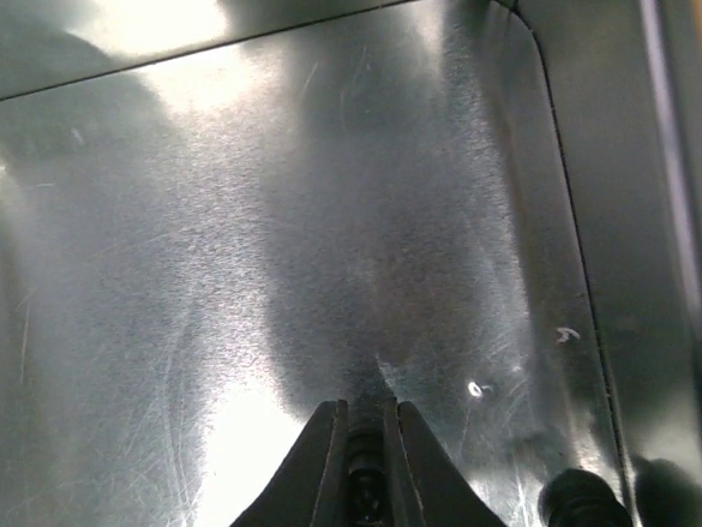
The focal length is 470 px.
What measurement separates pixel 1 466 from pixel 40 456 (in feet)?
0.036

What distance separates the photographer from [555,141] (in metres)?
0.104

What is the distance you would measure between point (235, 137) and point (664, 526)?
0.123 metres

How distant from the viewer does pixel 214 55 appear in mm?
112

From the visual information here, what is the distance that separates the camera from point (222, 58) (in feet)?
0.367

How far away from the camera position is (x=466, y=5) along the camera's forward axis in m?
0.105

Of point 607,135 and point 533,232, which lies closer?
point 607,135

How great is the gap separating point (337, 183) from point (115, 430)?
0.083 meters

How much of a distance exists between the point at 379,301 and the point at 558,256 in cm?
4.2

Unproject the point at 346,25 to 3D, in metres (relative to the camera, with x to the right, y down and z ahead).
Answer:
(-0.001, -0.055, 0.108)

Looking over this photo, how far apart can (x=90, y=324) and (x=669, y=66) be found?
0.419 ft

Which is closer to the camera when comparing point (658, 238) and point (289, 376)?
point (658, 238)

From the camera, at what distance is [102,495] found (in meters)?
0.118

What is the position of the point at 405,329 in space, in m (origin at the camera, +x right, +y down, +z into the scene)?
(0.013, 0.015, 0.109)

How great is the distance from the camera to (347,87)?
109mm

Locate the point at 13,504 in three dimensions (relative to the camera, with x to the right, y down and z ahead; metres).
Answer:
(-0.086, 0.062, 0.121)

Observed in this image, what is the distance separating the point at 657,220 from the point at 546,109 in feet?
0.144

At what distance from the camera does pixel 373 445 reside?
4.07 inches

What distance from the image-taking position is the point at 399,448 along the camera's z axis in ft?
0.239

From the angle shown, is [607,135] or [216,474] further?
[216,474]

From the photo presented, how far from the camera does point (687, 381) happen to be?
2.80 inches
